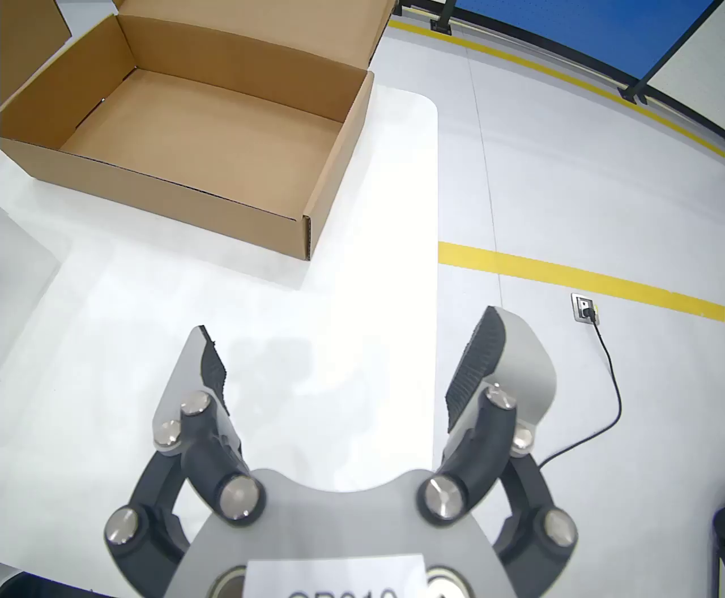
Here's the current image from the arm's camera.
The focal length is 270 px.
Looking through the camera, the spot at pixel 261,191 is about 29.1 centimetres away.
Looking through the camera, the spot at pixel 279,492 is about 5.8 centimetres away.
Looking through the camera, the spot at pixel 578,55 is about 143.6 centimetres away.
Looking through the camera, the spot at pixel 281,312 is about 25.1 centimetres away.
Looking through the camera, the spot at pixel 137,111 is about 30.7 centimetres away.
